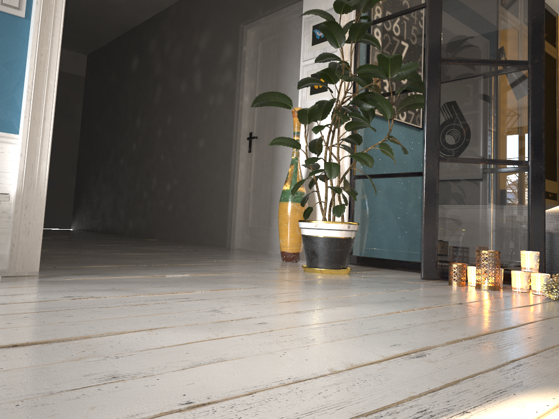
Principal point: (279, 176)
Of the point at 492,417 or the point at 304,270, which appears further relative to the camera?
the point at 304,270

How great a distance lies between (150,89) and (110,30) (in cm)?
151

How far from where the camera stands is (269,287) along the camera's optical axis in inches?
79.6

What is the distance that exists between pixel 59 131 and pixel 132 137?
214 cm

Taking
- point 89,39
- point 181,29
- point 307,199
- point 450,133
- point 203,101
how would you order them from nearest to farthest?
point 450,133 → point 307,199 → point 203,101 → point 181,29 → point 89,39

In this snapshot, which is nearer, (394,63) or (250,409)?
(250,409)

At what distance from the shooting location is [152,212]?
6020 millimetres

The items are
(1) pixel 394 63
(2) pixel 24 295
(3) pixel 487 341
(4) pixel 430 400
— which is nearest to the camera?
(4) pixel 430 400

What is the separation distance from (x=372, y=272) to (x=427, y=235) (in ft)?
1.71

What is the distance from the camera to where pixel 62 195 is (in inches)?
315

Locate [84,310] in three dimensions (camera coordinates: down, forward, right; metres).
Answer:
(0.37, 1.34, -0.54)

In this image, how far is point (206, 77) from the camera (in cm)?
541

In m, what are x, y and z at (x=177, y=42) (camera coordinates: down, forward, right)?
(-1.66, 5.99, -1.27)

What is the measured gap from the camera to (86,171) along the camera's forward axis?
25.6 feet

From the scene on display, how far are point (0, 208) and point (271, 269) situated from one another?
4.68 ft

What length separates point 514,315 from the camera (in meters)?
1.61

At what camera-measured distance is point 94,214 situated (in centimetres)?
738

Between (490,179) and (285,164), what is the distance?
2163 mm

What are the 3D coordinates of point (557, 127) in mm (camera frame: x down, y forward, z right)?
(-506, 4970, 2862)

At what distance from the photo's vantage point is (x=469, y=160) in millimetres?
2613

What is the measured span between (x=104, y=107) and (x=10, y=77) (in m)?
5.65

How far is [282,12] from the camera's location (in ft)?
15.1

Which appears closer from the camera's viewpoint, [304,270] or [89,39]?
[304,270]
